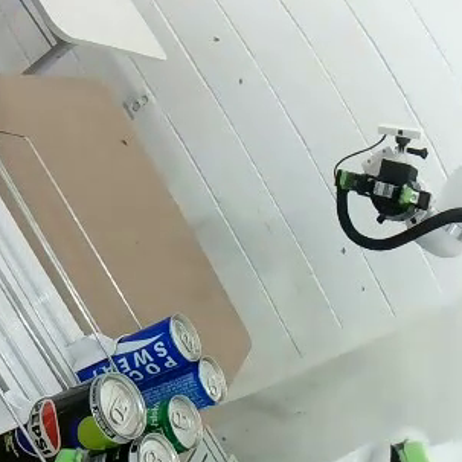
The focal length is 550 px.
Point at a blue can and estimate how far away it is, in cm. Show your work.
Position in the image: (157, 349)
Endpoints: (128, 333), (148, 381)
Apparent span = sqrt((148 - 128)^2 + (381 - 333)^2) = 52 px
Physical span: about 5.2 cm
Distance = focal length * physical span / apparent span = 550 * 5.2 / 52 = 55.0 cm
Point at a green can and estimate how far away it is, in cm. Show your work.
Position in the image: (176, 418)
Endpoints: (163, 401), (187, 449)
Apparent span = sqrt((187 - 163)^2 + (449 - 401)^2) = 54 px
Physical span: about 4.7 cm
Distance = focal length * physical span / apparent span = 550 * 4.7 / 54 = 47.9 cm
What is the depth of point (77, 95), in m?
0.891
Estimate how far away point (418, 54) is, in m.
1.564
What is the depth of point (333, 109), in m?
1.709
